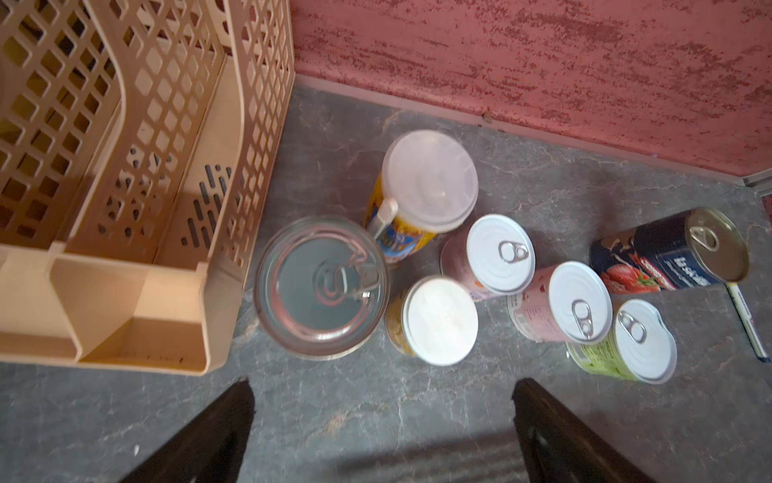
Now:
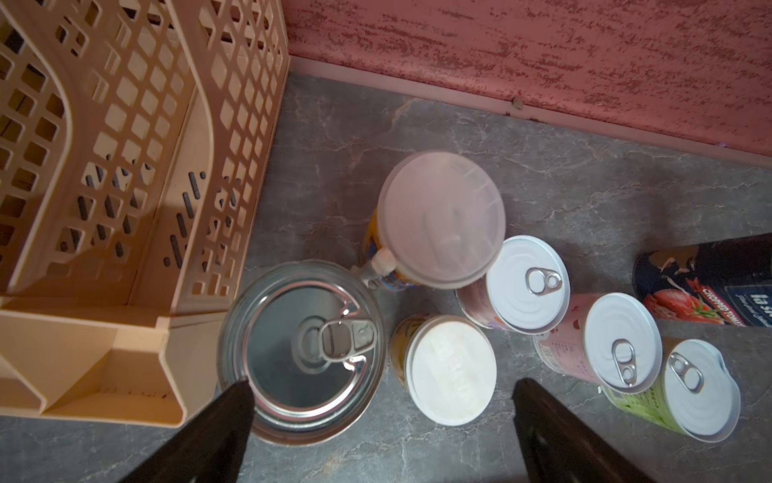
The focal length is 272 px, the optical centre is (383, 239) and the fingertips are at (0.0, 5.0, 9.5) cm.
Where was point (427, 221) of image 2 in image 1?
[420, 180]
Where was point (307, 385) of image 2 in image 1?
[324, 314]
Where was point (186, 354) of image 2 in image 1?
[214, 305]
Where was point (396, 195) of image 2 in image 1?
[396, 159]
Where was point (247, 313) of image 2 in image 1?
[277, 254]
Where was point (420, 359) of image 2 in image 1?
[414, 307]
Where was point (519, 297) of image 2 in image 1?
[494, 265]
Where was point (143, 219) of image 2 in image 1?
[166, 201]
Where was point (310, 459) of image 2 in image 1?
[315, 418]
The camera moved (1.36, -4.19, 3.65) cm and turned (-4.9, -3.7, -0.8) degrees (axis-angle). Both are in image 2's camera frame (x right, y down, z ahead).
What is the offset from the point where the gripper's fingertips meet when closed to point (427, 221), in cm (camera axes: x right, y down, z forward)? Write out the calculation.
Match in image 1: (420, 180)
Lens distortion: small
Without the rotation = (420, 180) rotated by (4.9, 3.7, 0.8) degrees = (440, 155)
Shift in y = 155 - 221 = -66 px
Pixels from centre = 155 - 239 = -84 px
Depth = (focal length · move down - pixels from centre · move ahead) / shift = (272 · (-4.19) - (-84) · 3.65) / (-66) = (-1139.68 - (-306.6)) / (-66) = -833.08 / (-66) = 12.6 cm
Right of the camera = (x - centre x) · depth / focal length = (427 - 383) · 12.6 / 272 = 2.0 cm
Down from the camera = (y - centre y) · depth / focal length = (221 - 239) · 12.6 / 272 = -0.8 cm
Offset = (right, down, depth) - fingertips = (2.0, -0.8, 12.6) - (0.0, 5.0, 9.5) = (2.0, -5.8, 3.1) cm
Between the fingers? no
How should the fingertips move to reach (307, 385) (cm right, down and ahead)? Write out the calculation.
Match in image 1: (324, 314)
Lens distortion: small
Without the rotation = (324, 314) rotated by (4.9, 3.7, 0.8) degrees = (342, 288)
Shift in y = 288 - 385 = -97 px
Pixels from centre = 288 - 239 = 49 px
Depth = (focal length · move down - pixels from centre · move ahead) / shift = (272 · (-4.19) - 49 · 3.65) / (-97) = (-1139.68 - 178.85) / (-97) = -1318.53 / (-97) = 13.6 cm
Right of the camera ≈ -3.8 cm
Down from the camera ≈ 6.9 cm
Offset = (right, down, depth) - fingertips = (-3.8, 6.9, 13.6) - (0.0, 5.0, 9.5) = (-3.8, 1.9, 4.1) cm
Between the fingers? no
